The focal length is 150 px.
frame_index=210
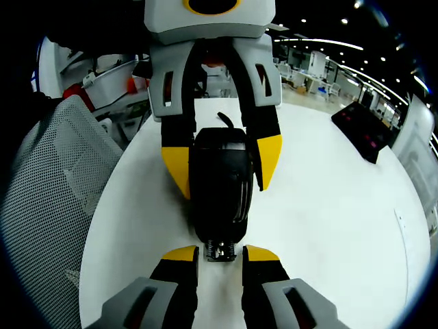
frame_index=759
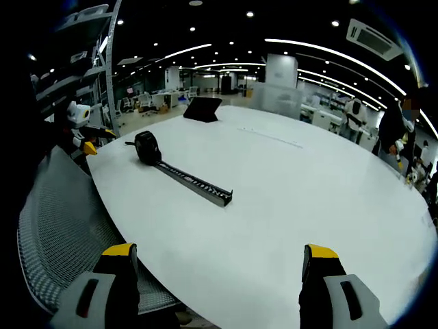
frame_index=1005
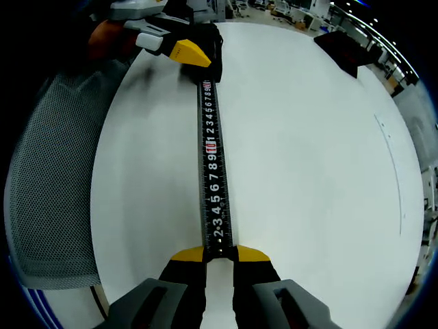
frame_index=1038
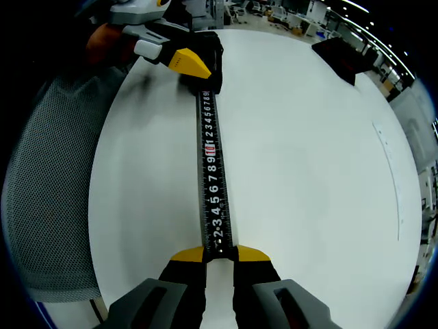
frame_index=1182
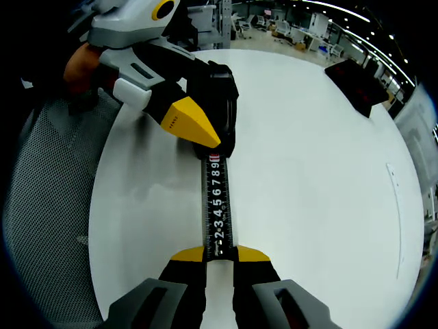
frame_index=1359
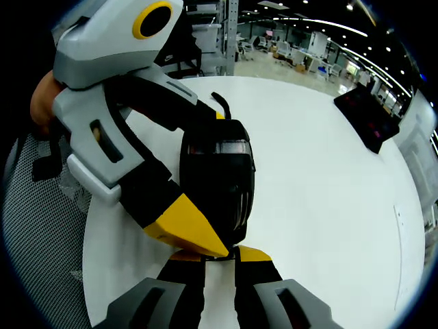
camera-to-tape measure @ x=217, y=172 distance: 8 centimeters
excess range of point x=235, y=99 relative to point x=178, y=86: 14 centimeters
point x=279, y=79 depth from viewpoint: 205 centimeters
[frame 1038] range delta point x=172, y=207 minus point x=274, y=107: -4 centimeters
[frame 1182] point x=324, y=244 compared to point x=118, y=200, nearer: point x=324, y=244
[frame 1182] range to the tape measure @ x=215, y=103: 12 centimeters
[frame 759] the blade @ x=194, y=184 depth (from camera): 29 centimeters
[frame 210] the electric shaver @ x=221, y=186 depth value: 10 centimeters
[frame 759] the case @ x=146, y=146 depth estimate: 34 centimeters
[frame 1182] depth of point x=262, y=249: 12 centimeters
